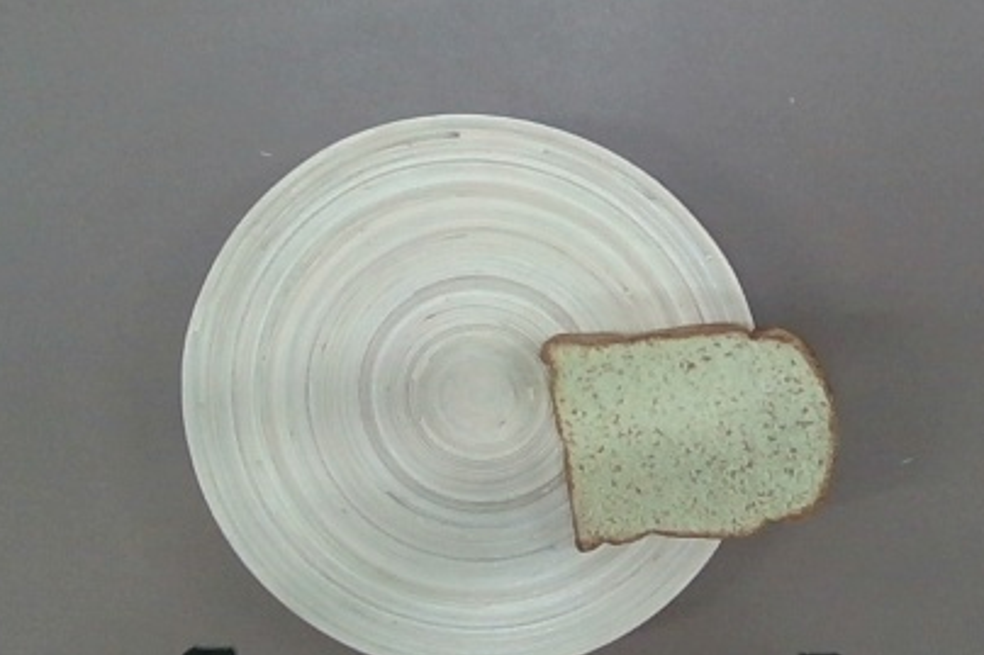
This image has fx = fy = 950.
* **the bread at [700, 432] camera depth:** 47.8 centimeters
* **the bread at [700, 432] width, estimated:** 13.8 centimeters
